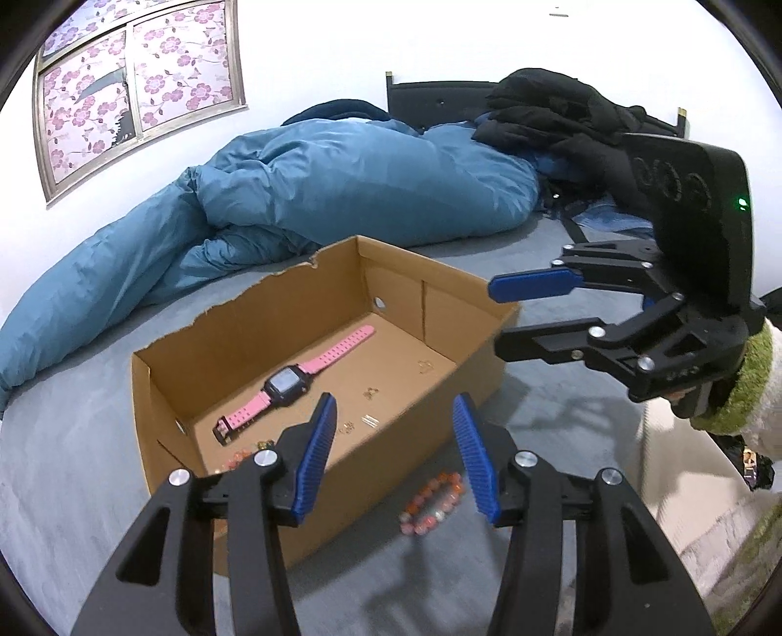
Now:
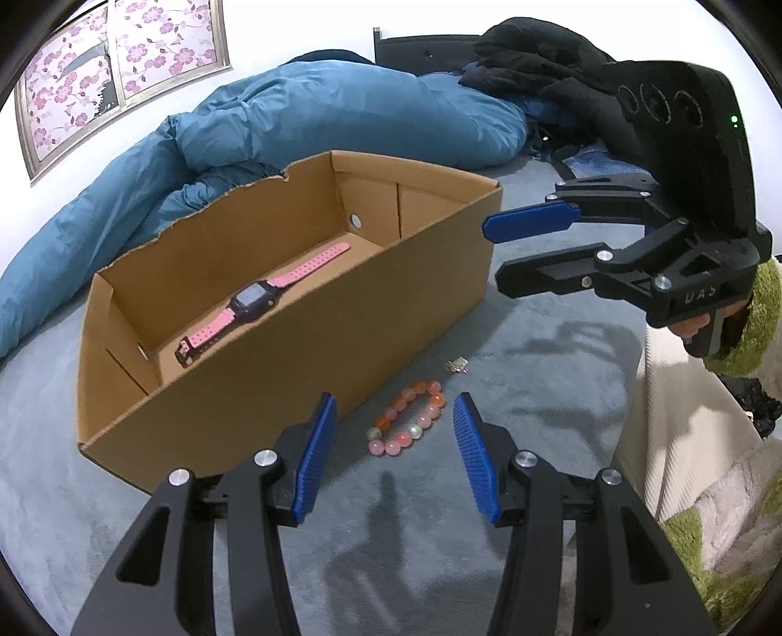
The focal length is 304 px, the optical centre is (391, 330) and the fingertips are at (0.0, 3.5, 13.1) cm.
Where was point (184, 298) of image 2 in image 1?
[219, 378]
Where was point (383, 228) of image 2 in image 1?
[407, 316]
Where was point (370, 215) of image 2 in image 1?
[394, 301]
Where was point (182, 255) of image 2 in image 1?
[217, 340]
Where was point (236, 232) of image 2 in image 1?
[268, 318]
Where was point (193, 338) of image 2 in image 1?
[231, 418]
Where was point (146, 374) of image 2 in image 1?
[184, 448]
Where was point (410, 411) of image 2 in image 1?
[435, 498]
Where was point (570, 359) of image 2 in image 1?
[571, 437]
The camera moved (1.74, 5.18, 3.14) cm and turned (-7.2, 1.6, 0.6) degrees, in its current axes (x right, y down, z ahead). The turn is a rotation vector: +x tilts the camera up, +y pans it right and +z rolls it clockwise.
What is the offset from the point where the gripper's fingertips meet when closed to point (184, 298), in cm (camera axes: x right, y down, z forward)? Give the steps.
Match in image 1: (219, 378)
Lens distortion: too large to triangulate
Estimated depth ~ 26.5 cm
Right of the camera ~ -21.7 cm
Down from the camera ~ -3.4 cm
Offset = (right, down, depth) - fingertips = (-21.7, -3.4, 26.5) - (0.0, 3.5, 13.1) = (-21.7, -6.9, 13.4) cm
Is that point where the fingertips would close? no
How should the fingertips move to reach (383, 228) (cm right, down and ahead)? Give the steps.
Match in image 1: (407, 316)
Lens distortion: too large to triangulate
Estimated depth ~ 32.8 cm
Right of the camera ~ -0.9 cm
Down from the camera ~ -11.5 cm
Offset = (right, down, depth) - fingertips = (-0.9, -11.5, 32.8) - (0.0, 3.5, 13.1) = (-0.9, -15.0, 19.7) cm
Is that point where the fingertips would close? no
